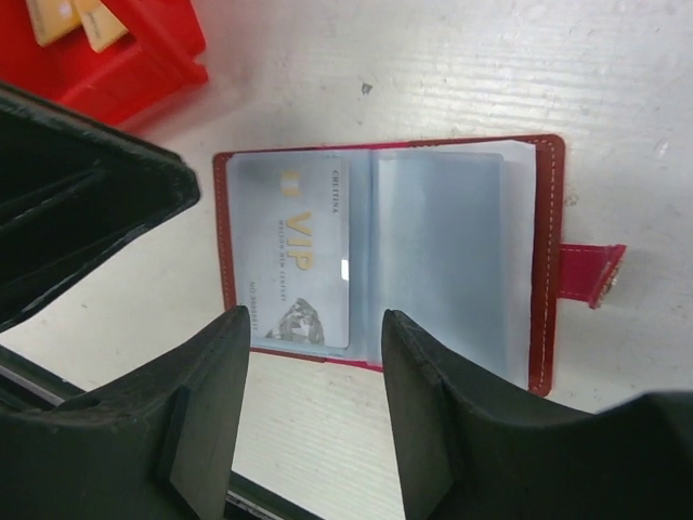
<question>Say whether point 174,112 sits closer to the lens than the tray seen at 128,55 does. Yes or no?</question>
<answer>no</answer>
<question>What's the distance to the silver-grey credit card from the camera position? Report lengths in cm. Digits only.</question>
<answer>22.4</answer>
